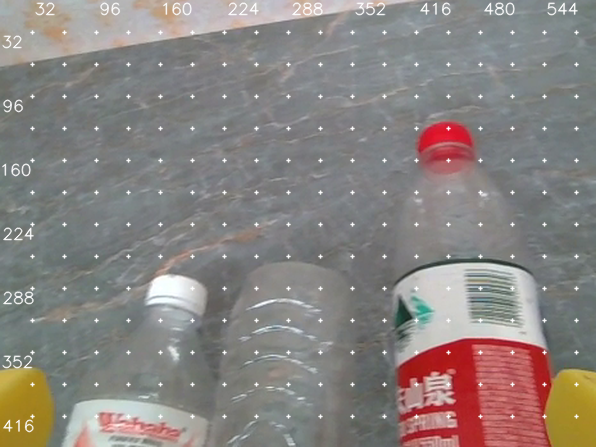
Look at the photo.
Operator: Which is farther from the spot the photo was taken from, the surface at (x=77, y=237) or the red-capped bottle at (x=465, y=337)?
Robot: The surface at (x=77, y=237)
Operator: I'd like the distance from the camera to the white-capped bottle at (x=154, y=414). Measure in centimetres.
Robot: Approximately 22.1 centimeters
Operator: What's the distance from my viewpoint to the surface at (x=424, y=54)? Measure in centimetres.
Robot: Approximately 39.9 centimeters
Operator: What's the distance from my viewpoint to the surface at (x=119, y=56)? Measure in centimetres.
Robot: Approximately 52.2 centimeters
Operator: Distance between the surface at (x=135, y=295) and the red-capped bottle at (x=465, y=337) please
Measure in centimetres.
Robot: Approximately 22.0 centimeters
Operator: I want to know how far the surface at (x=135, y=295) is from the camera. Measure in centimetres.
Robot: Approximately 33.6 centimeters
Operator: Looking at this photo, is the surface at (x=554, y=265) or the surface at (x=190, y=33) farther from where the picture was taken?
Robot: The surface at (x=190, y=33)
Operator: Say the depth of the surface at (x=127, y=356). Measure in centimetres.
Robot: Approximately 24.8 centimeters
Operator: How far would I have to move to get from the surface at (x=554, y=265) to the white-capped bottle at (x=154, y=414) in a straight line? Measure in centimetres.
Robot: Approximately 21.8 centimeters
